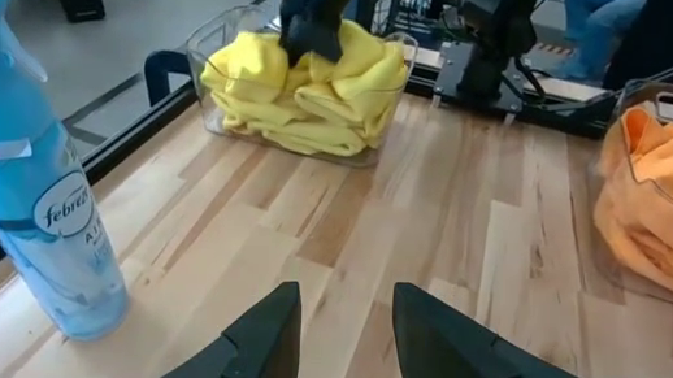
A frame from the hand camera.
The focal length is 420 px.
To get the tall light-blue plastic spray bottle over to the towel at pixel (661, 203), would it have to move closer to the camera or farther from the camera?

farther

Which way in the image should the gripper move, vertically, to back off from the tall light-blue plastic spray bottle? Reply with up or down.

down

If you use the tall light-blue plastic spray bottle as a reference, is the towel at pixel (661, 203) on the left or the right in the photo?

right

